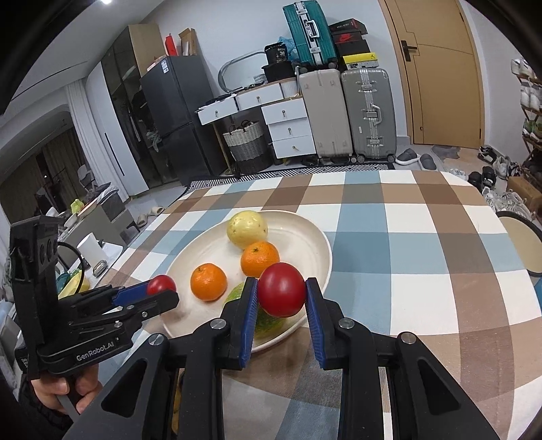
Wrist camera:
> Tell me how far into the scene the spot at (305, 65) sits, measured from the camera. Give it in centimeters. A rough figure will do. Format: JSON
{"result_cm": 122}
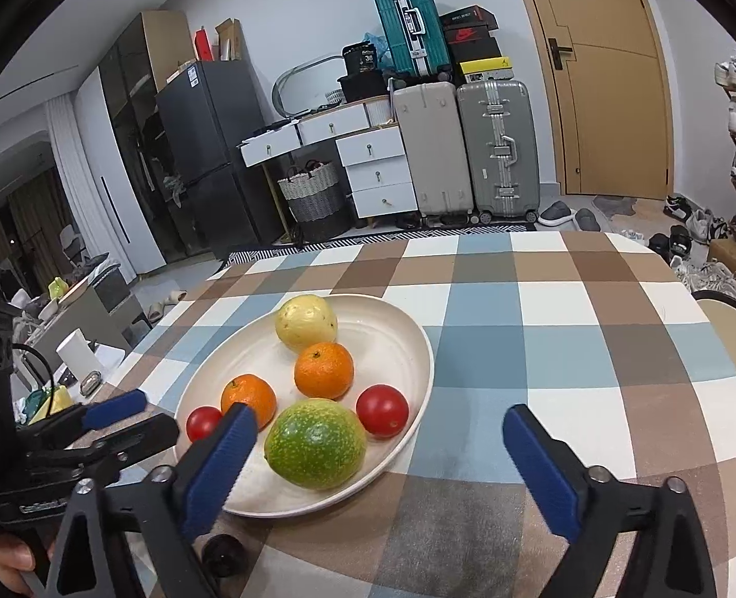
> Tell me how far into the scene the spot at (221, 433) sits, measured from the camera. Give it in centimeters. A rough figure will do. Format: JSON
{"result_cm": 9}
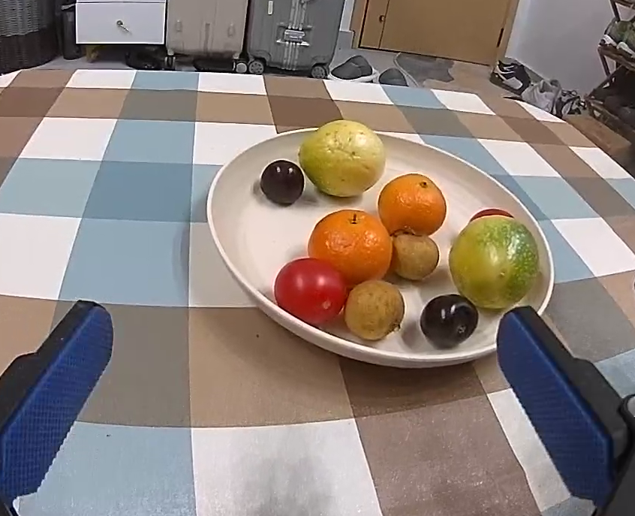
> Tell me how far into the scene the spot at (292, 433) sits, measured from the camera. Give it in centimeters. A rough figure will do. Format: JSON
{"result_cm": 19}
